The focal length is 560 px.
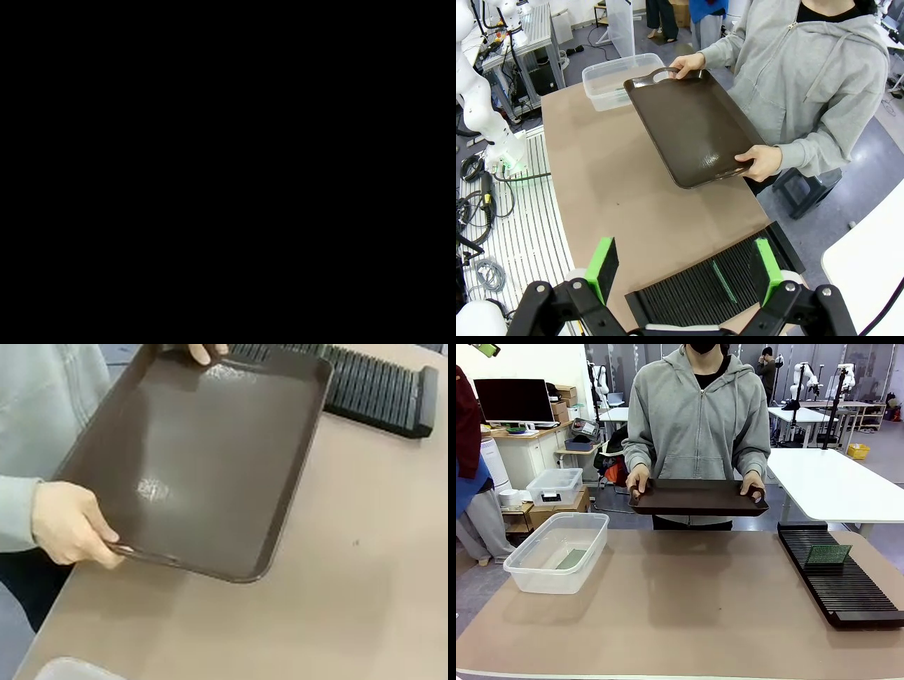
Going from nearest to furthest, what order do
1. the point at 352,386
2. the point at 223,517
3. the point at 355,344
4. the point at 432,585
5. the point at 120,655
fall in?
1. the point at 223,517
2. the point at 120,655
3. the point at 432,585
4. the point at 352,386
5. the point at 355,344

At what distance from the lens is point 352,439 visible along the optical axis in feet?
3.286

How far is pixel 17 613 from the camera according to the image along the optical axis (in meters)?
1.670

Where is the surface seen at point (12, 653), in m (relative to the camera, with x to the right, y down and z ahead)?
(-0.654, 0.436, 1.596)

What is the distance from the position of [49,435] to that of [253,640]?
40.5cm

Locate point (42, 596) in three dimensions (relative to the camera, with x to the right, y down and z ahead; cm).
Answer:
(-33.9, 15.6, 98.7)

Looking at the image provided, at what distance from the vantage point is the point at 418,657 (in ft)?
2.565

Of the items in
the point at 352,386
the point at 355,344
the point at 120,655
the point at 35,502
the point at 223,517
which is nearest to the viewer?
the point at 35,502

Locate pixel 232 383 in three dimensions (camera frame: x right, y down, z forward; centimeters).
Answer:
(1.5, -18.7, 79.0)

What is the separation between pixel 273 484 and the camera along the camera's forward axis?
68.6 centimetres

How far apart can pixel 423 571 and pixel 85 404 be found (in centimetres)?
58.8

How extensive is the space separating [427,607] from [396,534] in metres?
0.133

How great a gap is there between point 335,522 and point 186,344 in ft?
1.209

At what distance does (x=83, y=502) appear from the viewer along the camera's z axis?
573 mm

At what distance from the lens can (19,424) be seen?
666 mm

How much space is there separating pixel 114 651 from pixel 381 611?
0.406 metres

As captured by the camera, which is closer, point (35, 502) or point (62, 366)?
point (35, 502)

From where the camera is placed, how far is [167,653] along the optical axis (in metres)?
0.760

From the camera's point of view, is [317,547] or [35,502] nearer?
[35,502]

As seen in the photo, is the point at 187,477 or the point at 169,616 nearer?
the point at 187,477

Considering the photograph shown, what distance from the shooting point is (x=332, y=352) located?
110.8cm

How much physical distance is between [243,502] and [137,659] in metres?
0.273

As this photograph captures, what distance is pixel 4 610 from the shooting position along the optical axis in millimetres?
1673
